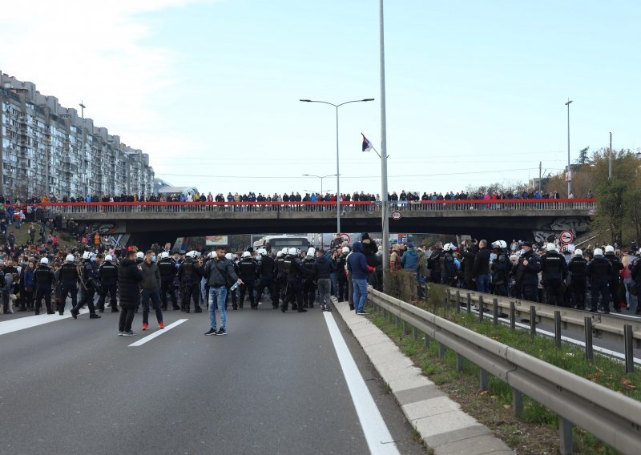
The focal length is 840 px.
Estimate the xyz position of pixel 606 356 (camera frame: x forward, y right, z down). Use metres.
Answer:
(10.32, 3.51, 1.59)

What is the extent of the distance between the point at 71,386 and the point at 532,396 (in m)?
5.58

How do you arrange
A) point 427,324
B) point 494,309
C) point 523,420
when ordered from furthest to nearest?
1. point 494,309
2. point 427,324
3. point 523,420

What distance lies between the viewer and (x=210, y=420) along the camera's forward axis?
7.24 meters

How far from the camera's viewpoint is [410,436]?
257 inches

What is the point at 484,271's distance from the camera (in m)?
19.8

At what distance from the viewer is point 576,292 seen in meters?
20.0

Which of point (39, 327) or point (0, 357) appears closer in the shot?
point (0, 357)

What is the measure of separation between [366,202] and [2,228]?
2395 centimetres

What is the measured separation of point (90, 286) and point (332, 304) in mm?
6862

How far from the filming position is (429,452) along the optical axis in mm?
5855

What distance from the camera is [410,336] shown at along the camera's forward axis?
12625 mm

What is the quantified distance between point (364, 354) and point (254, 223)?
1837 inches

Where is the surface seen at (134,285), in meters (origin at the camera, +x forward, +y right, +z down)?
(16.30, -3.61, 1.12)

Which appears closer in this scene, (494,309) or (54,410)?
(54,410)

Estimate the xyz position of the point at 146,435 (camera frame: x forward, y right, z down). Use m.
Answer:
(6.64, -1.37, 1.64)

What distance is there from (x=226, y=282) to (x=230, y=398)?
7238mm

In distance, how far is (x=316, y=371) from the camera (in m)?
10.3

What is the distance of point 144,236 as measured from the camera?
207 ft

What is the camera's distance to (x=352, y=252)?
748 inches

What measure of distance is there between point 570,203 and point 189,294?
1511 inches

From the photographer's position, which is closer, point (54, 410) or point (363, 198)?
point (54, 410)

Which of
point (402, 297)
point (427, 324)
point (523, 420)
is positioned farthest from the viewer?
point (402, 297)
